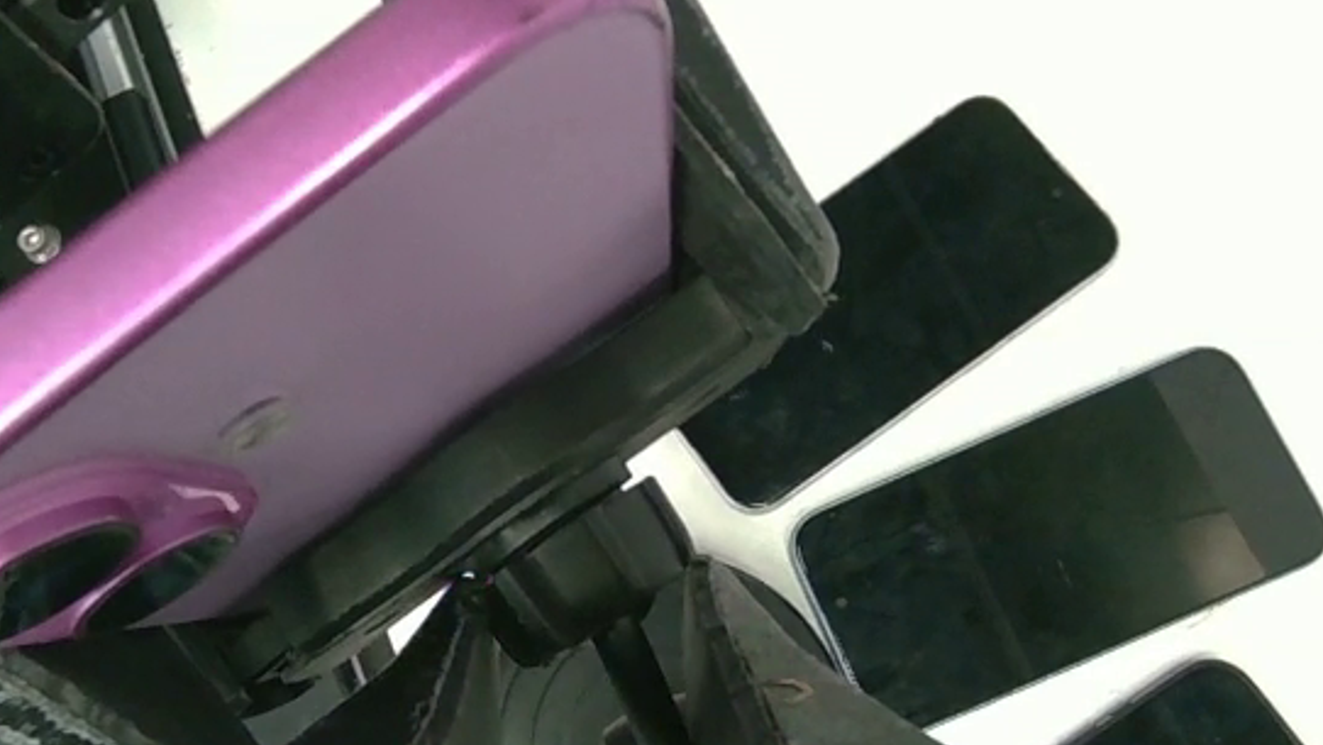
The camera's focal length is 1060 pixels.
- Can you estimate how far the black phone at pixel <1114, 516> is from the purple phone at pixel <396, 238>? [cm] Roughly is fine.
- 29 centimetres.
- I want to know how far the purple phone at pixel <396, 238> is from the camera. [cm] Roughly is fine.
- 7 centimetres.
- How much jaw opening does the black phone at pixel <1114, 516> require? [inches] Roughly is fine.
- 3 inches.
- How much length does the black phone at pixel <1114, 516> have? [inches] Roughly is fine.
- 6 inches.
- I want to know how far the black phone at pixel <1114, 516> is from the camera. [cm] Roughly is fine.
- 31 centimetres.
